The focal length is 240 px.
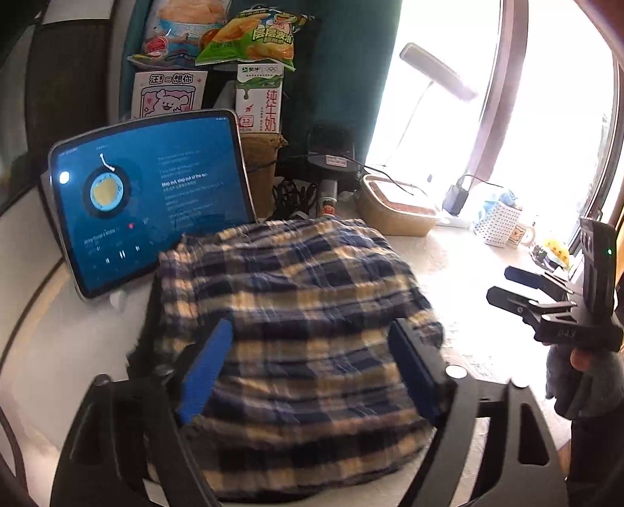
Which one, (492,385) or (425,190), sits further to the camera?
(425,190)

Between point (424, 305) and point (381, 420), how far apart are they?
0.120 metres

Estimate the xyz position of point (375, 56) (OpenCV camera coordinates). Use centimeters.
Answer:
(10.6, -32.8, 29.3)

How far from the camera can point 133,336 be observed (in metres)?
0.182

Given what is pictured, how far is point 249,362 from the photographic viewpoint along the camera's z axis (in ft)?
0.465

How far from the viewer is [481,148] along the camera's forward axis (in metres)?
0.486

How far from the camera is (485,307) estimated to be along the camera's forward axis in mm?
315

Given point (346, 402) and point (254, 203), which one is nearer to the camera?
point (346, 402)

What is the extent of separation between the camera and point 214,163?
0.876ft

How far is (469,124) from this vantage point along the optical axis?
50.0 cm

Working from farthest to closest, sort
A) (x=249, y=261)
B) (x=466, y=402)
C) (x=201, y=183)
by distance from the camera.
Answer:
(x=201, y=183), (x=249, y=261), (x=466, y=402)

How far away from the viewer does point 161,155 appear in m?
0.216

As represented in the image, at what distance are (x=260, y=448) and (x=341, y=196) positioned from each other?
0.472 metres

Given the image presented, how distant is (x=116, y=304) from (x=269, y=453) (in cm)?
20.5

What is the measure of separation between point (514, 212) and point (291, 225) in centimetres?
54.7

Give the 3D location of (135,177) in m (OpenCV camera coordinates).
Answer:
(-0.189, -0.083, 0.200)

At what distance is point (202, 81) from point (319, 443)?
448mm

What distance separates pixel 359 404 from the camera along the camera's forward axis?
0.427 feet

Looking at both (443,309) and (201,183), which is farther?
(443,309)

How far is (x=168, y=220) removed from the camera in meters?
0.237

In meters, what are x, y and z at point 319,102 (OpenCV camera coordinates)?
(0.014, -0.266, 0.369)

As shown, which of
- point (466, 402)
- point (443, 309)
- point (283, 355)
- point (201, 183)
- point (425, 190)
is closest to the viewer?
point (466, 402)

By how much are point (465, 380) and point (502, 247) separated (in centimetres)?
63.0
